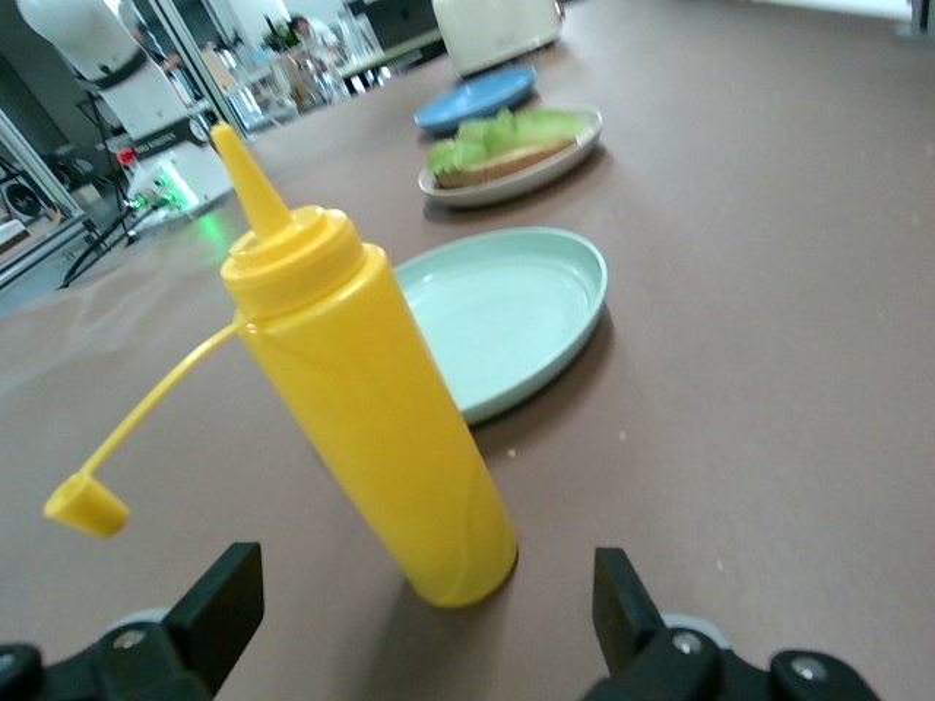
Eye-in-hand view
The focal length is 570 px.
> Sideways adjustment for the mint-green plate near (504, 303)? Answer in centimetres.
Right: 3.5 cm.
> In the camera on the hand, the bottle near (332, 335) is how much up or down from the gripper center line? Answer in centimetres.
Up: 6.6 cm.
> How far away along the pointing direction is the mint-green plate from the gripper fingertips? Answer in centimetres.
22.1 cm.
